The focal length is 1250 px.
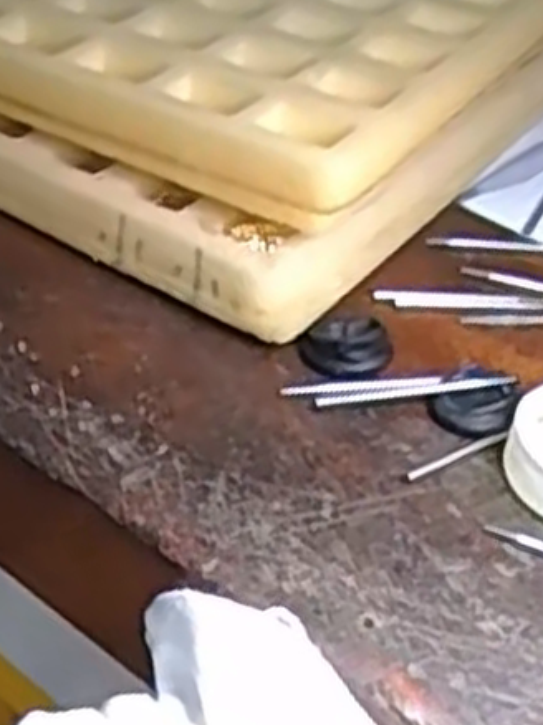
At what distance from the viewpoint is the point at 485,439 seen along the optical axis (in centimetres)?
26.3

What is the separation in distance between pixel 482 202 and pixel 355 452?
107 mm

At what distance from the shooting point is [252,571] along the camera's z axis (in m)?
0.231

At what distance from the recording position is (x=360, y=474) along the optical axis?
0.839 feet

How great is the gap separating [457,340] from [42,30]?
4.98 inches

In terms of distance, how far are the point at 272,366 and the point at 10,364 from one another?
0.057 metres

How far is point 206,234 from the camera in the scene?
0.917 feet

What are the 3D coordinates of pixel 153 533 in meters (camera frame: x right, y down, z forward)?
(-0.022, 0.032, 0.235)

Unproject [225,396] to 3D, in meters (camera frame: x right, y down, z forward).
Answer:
(-0.010, 0.007, 0.267)

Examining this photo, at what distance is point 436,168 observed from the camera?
321mm

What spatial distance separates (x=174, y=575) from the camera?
0.233 metres

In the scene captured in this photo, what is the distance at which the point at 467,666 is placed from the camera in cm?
22.3

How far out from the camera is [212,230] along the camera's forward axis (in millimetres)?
281

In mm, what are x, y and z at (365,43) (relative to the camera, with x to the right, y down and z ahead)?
(23, -79, 310)

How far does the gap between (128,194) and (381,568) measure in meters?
0.107

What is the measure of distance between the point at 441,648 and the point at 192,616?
0.044 metres

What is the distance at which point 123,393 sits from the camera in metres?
0.264

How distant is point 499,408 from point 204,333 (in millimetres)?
66
